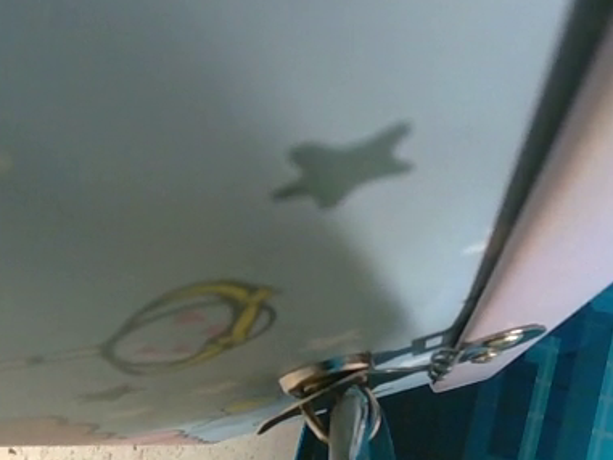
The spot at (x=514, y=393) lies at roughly 66 cm from the camera.
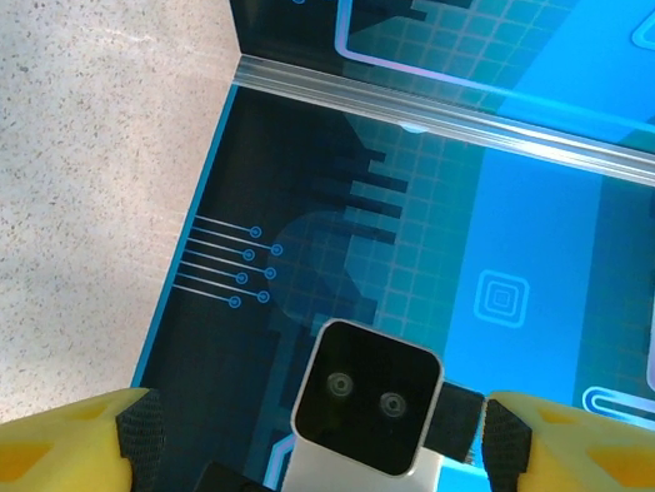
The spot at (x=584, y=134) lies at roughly 77 cm from the camera.
